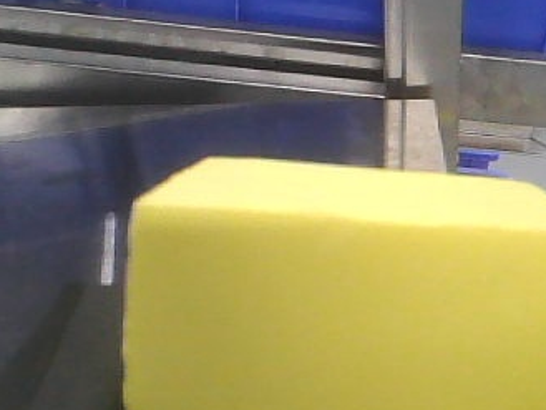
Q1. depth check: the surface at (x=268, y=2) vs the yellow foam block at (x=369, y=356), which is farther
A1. surface at (x=268, y=2)

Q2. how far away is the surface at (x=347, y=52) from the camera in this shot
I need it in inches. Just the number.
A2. 27.5

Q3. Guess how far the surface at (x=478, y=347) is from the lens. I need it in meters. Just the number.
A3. 0.088

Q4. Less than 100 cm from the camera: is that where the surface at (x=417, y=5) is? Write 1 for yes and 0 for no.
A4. 1

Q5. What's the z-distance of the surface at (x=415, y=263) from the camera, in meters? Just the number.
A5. 0.084

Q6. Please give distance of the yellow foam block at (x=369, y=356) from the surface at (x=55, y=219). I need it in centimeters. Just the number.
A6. 50.2

